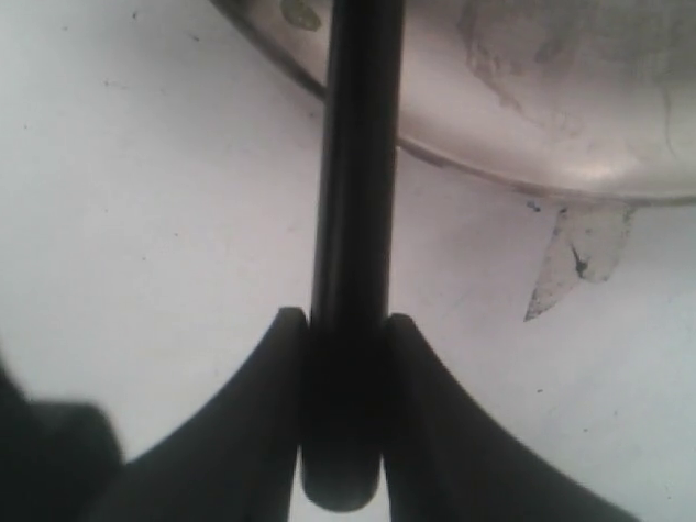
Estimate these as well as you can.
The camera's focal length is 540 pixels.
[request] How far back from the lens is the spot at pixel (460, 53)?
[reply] 12.1 centimeters
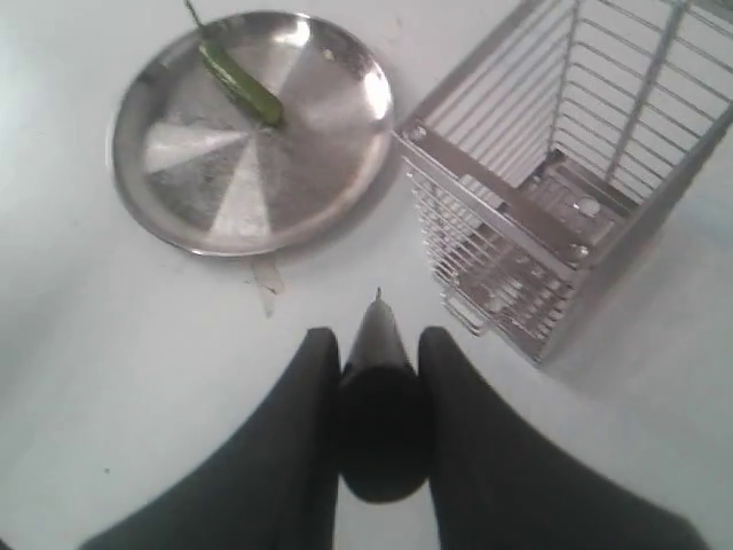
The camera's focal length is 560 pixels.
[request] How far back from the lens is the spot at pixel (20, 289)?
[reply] 46.6 centimeters
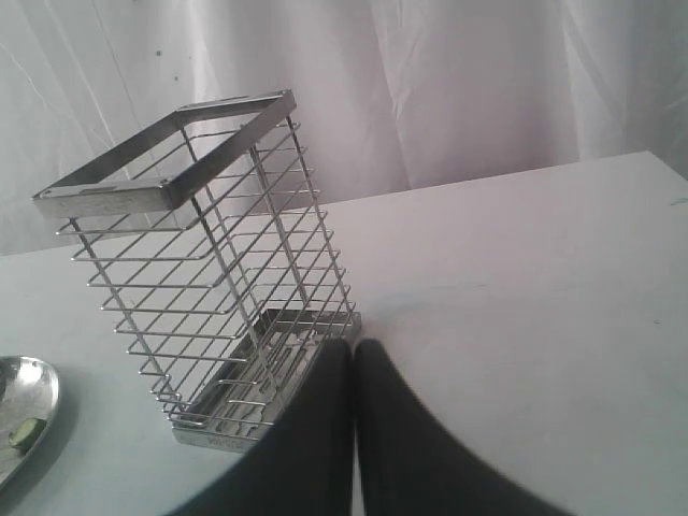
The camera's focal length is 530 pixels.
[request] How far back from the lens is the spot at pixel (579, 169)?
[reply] 65.7 centimeters
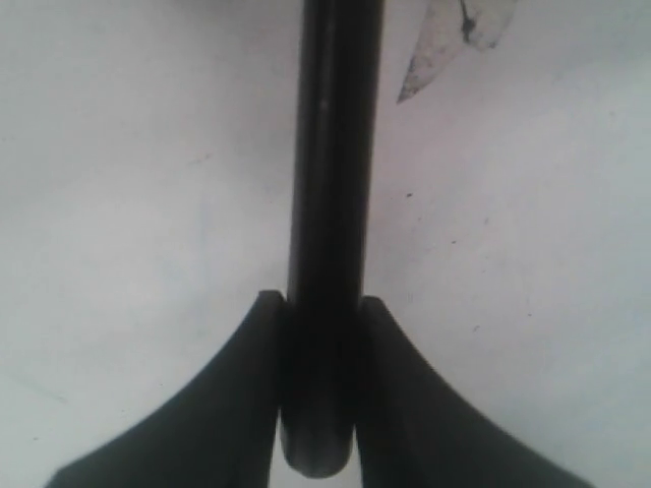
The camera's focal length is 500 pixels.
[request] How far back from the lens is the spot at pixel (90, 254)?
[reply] 13.2 centimeters
